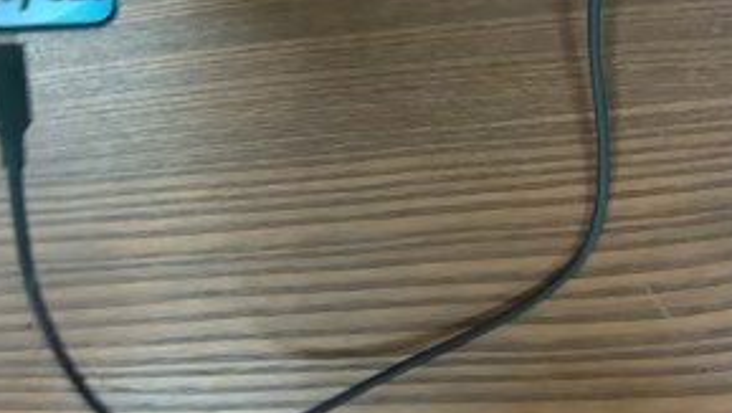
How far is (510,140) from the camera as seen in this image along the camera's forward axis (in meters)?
0.295

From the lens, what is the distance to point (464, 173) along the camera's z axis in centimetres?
30.0

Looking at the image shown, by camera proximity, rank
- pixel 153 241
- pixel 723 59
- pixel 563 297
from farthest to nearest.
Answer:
pixel 153 241 > pixel 563 297 > pixel 723 59

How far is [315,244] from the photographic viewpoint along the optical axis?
314 mm

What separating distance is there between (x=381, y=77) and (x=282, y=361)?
4.60 inches

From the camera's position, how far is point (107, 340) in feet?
1.100

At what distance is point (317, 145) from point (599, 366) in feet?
0.428

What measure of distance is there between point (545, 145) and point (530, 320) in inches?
2.55

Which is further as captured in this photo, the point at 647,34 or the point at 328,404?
the point at 328,404

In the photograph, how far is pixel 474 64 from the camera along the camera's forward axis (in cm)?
29.2

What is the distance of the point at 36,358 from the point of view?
0.342 metres

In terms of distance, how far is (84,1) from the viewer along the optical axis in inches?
8.29

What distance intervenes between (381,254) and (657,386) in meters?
0.110

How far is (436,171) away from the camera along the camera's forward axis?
0.301 meters

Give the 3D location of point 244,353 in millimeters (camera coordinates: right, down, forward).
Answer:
(-48, 57, 327)

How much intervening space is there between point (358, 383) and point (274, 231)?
6.7cm

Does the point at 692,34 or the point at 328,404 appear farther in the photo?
the point at 328,404

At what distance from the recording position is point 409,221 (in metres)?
0.307

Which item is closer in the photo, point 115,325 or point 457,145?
point 457,145

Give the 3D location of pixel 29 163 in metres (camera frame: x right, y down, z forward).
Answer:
(-0.136, -0.017, 0.326)

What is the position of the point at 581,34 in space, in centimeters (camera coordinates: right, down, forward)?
(7.5, -6.0, 28.5)

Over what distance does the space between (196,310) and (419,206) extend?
0.098 meters

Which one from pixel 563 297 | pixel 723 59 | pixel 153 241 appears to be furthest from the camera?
pixel 153 241
